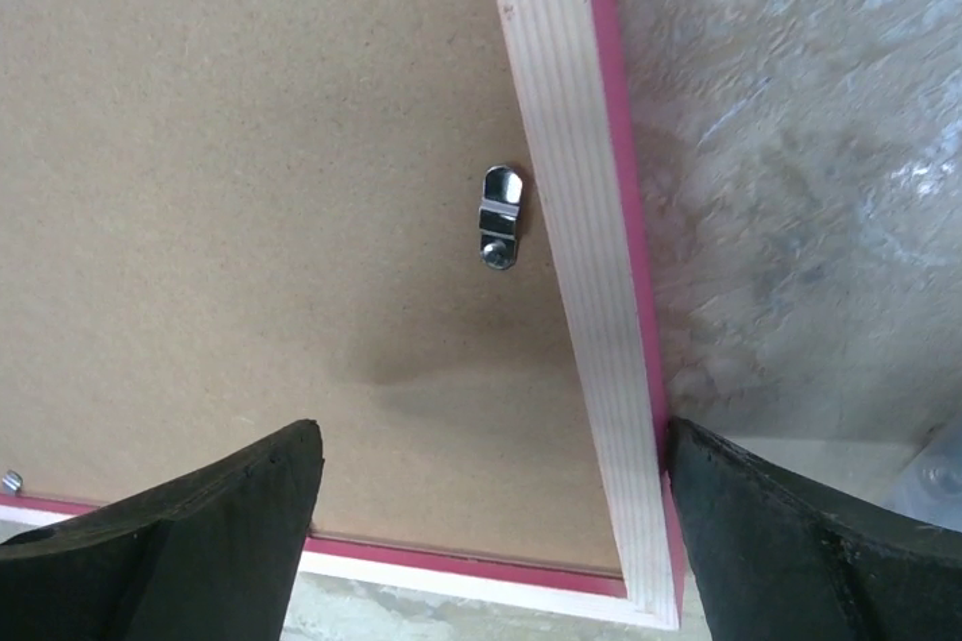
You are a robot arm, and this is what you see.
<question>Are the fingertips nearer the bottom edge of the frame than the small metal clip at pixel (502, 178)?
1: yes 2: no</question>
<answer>1: yes</answer>
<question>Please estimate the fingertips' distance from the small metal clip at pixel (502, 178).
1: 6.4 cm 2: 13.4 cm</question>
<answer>1: 6.4 cm</answer>
